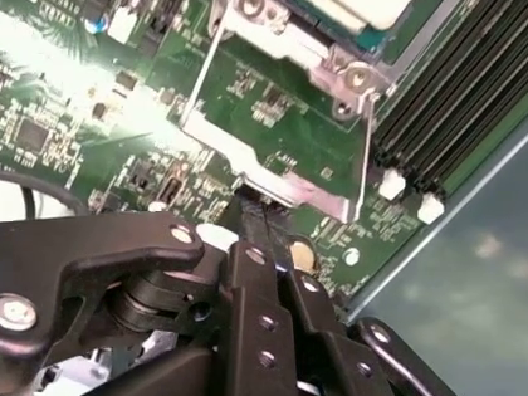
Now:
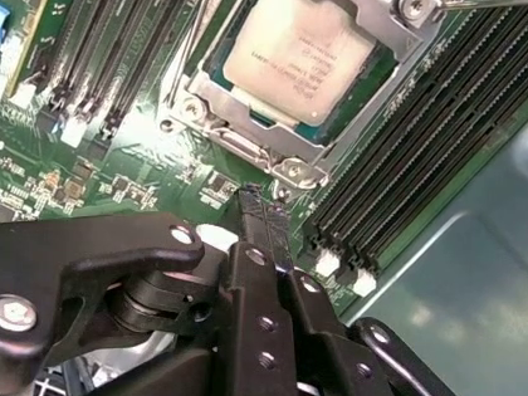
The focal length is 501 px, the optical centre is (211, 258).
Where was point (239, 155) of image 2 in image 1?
[297, 63]
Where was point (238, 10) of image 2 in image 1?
out of view
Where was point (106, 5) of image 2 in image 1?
out of view
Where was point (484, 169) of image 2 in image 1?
out of view
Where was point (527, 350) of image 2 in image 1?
out of view
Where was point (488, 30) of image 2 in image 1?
out of view
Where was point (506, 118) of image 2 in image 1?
out of view
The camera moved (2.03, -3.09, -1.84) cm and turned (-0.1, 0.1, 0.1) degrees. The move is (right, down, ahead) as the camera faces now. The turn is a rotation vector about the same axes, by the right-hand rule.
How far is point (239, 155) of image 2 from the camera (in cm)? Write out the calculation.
In image 1: (297, 63)
Lens distortion: small
With the camera's turn undone = (297, 63) rotated by (0.1, -0.1, -0.1) degrees = (296, 62)
Shift in y = 62 − 155 = -93 px
Pixels from centre = 62 − 258 = -196 px
Depth = (focal length × move down − pixels from centre × move ahead) / shift = (501 × (-3.09) − (-196) × (-1.84)) / (-93) = (-1548.09 − 360.64) / (-93) = -1908.73 / (-93) = 20.5 cm
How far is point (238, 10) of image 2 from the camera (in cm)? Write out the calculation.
In image 1: out of view, so can't triangulate
Depth by eye ≈ 17.0 cm
